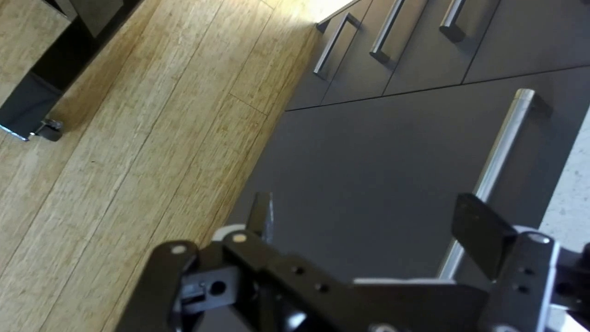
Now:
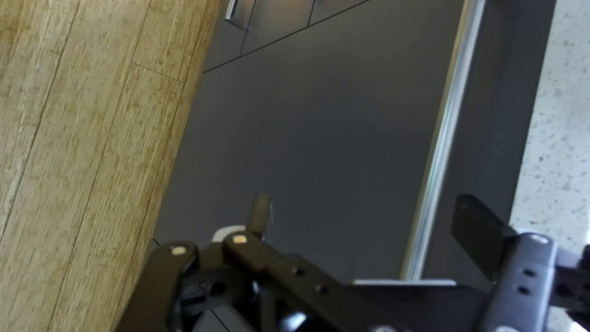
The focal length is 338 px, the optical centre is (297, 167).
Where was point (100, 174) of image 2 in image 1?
[185, 181]
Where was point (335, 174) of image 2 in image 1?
[381, 229]
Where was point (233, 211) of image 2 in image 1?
[289, 239]
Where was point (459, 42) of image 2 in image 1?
[497, 148]
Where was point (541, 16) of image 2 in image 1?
[568, 141]
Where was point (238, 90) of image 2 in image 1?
[313, 134]
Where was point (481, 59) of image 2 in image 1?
[515, 164]
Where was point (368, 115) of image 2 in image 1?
[419, 185]
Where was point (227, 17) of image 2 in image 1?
[315, 71]
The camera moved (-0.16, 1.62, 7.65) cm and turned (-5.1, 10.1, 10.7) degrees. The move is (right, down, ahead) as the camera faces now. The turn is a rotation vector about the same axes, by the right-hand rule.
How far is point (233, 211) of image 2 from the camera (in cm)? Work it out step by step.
Same point in image 1: (289, 239)
Lens distortion: small
With the camera's turn undone = (289, 239) rotated by (5.1, -10.1, -10.7) degrees = (240, 215)
Disparity in x = 240 - 233 = 7 px, too small to triangulate
Depth by eye ≈ 50.3 cm
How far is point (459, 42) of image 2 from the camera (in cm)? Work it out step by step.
Same point in image 1: (497, 148)
Lens distortion: small
With the camera's turn undone = (497, 148) rotated by (5.1, -10.1, -10.7) degrees = (417, 91)
Disparity in y = 91 - 42 = 49 px
Pixels from centre = 91 - 167 = -76 px
Depth = (focal length * move down - pixels from centre * move ahead) / disparity = (338 * 1.62 - (-76) * 7.65) / 49 = (547.56 - (-581.4)) / 49 = 1128.96 / 49 = 23.0 cm
